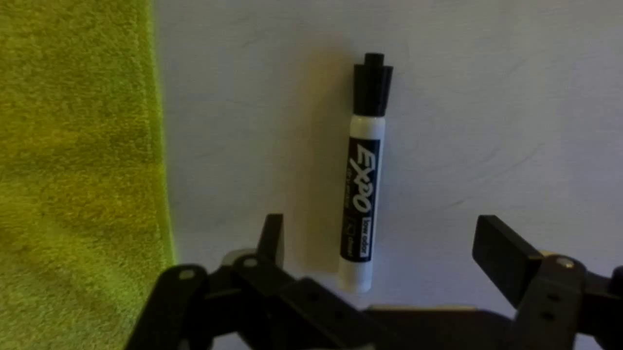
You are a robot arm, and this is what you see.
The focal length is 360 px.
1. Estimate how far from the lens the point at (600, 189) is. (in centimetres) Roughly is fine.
Somewhere near 21 centimetres.
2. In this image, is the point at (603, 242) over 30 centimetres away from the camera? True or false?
False
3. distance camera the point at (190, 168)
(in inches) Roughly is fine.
About 7 inches from the camera.
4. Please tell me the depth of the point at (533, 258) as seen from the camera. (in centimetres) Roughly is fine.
Roughly 12 centimetres.
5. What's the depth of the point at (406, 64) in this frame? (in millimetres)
About 181 millimetres from the camera.
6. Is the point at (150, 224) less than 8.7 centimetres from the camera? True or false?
False
